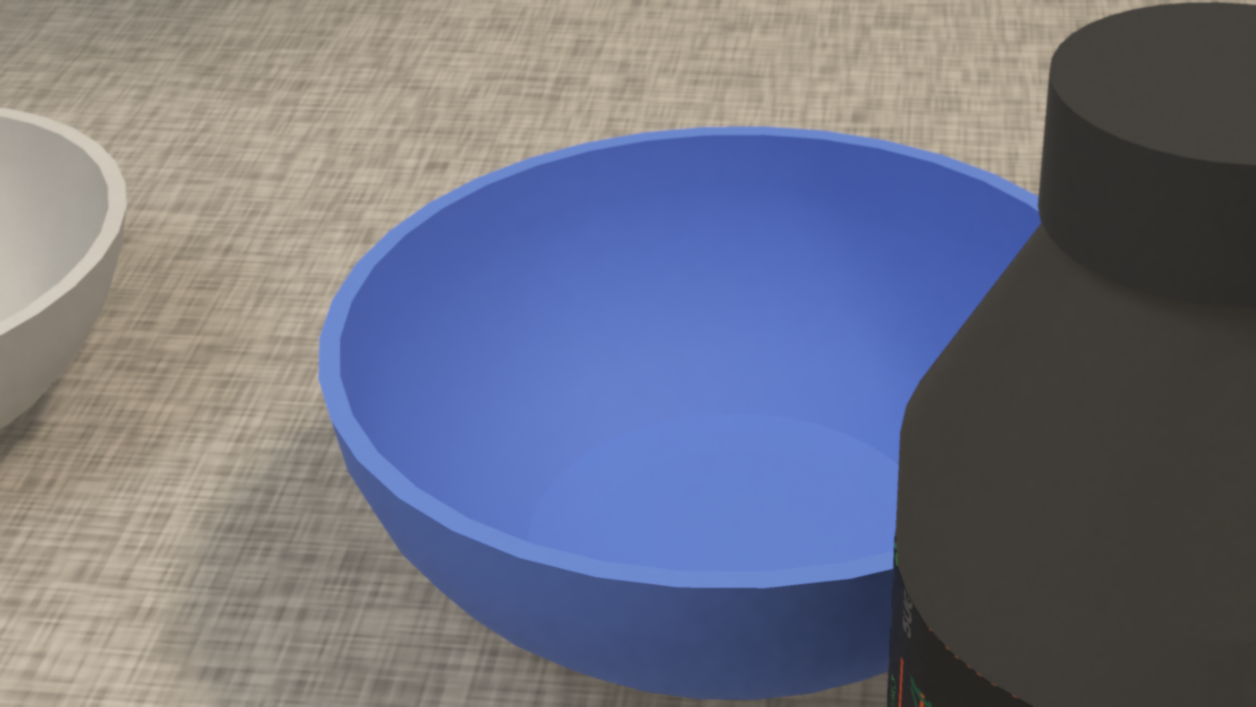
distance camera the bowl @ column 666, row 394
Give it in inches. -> about 13.2 inches
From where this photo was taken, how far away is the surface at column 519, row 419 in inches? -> about 12.7 inches
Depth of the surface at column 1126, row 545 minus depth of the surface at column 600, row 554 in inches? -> about -5.5 inches
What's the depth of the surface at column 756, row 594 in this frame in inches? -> about 9.4 inches
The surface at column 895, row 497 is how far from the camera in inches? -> about 12.4 inches
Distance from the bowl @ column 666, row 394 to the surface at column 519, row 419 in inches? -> about 1.1 inches
